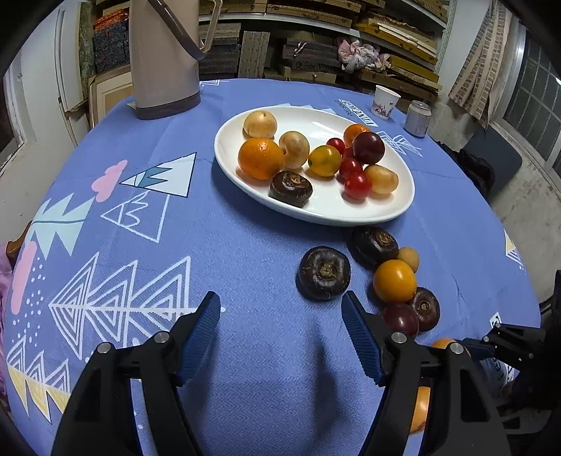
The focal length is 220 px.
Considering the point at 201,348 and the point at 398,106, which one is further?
the point at 398,106

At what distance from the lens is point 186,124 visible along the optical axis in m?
0.323

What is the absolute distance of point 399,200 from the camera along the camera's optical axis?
0.741 ft

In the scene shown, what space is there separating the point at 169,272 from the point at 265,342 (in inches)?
3.84

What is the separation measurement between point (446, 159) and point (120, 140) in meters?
0.728

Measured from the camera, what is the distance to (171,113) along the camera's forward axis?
349 mm

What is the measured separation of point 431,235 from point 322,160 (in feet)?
0.563

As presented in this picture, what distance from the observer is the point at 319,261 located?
165mm

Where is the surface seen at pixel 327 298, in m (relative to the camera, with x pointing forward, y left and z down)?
(0.158, -0.035, 0.045)

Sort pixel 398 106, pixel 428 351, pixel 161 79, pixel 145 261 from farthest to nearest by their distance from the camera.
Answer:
pixel 398 106 → pixel 161 79 → pixel 145 261 → pixel 428 351

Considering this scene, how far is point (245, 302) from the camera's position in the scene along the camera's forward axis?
0.159 metres

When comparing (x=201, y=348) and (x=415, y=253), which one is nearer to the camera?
(x=201, y=348)

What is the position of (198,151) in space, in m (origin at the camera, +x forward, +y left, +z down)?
(0.272, 0.117, -0.124)

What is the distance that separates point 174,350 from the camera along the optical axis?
0.068 metres

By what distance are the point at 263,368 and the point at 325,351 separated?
0.157 feet

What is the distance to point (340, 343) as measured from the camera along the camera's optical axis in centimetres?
14.8

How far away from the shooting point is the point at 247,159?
7.83 inches
